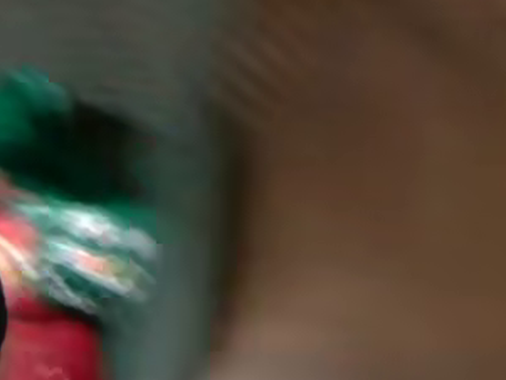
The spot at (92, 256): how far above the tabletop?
10.0 centimeters

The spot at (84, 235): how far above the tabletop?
10.2 centimeters

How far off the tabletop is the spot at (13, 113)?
9.2 centimeters

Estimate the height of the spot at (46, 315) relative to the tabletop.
10.4 centimeters

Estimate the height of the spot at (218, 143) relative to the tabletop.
0.0 centimeters

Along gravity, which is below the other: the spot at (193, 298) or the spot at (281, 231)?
the spot at (281, 231)

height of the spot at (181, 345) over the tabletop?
4.4 centimeters

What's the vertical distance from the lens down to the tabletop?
45.0 centimeters

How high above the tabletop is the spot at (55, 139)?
7.6 centimeters

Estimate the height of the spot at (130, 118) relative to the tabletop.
2.1 centimeters

